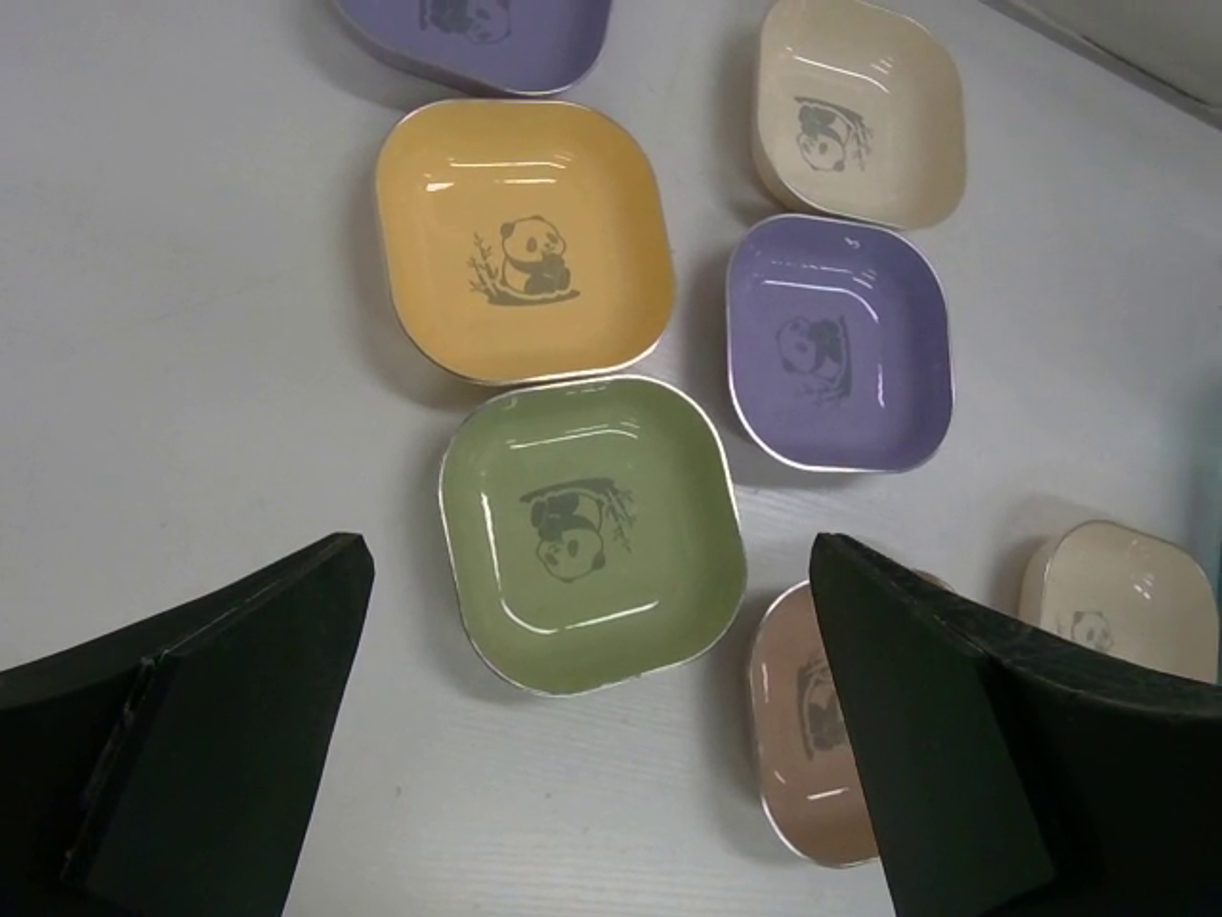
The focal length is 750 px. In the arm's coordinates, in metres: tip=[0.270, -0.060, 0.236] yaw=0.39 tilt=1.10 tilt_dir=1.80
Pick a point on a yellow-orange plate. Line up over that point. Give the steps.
Yellow-orange plate: pixel (524, 228)
Spot straight below the gripper: (466, 586)
Gap right in the picture ≈ 0.024 m
Gap up in the picture ≈ 0.186 m
Picture right, in the arm's axes = (cos(yaw), sin(yaw)) = (cos(0.39), sin(0.39)) = (0.925, 0.380)
Picture up, in the arm's axes = (-sin(yaw), cos(yaw)) = (-0.380, 0.925)
Move = gap right × picture right + gap up × picture up = 0.024 × (0.925, 0.380) + 0.186 × (-0.380, 0.925) = (-0.048, 0.181) m
New position = tip + move = (0.270, -0.060) + (-0.048, 0.181) = (0.222, 0.121) m
Length of the move = √((-0.048)² + 0.181²) = 0.187 m
Lined up already (within 0.02 m)? 0.187 ≥ 0.02, so no
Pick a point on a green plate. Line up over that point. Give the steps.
Green plate: pixel (592, 516)
Spot straight below the gripper: (466, 586)
Gap right in the picture ≈ 0.063 m
Gap up in the picture ≈ 0.036 m
Picture right, in the arm's axes = (cos(yaw), sin(yaw)) = (cos(0.39), sin(0.39)) = (0.925, 0.380)
Picture up, in the arm's axes = (-sin(yaw), cos(yaw)) = (-0.380, 0.925)
Move = gap right × picture right + gap up × picture up = 0.063 × (0.925, 0.380) + 0.036 × (-0.380, 0.925) = (0.045, 0.057) m
New position = tip + move = (0.270, -0.060) + (0.045, 0.057) = (0.315, -0.003) m
Length of the move = √(0.045² + 0.057²) = 0.073 m
Lined up already (within 0.02 m)? 0.073 ≥ 0.02, so no
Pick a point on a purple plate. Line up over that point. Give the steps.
Purple plate: pixel (842, 386)
Spot straight below the gripper: (466, 586)
Gap right in the picture ≈ 0.217 m
Gap up in the picture ≈ 0.117 m
Picture right, in the arm's axes = (cos(yaw), sin(yaw)) = (cos(0.39), sin(0.39)) = (0.925, 0.380)
Picture up, in the arm's axes = (-sin(yaw), cos(yaw)) = (-0.380, 0.925)
Move = gap right × picture right + gap up × picture up = 0.217 × (0.925, 0.380) + 0.117 × (-0.380, 0.925) = (0.156, 0.191) m
New position = tip + move = (0.270, -0.060) + (0.156, 0.191) = (0.426, 0.131) m
Length of the move = √(0.156² + 0.191²) = 0.247 m
Lined up already (within 0.02 m)? 0.247 ≥ 0.02, so no
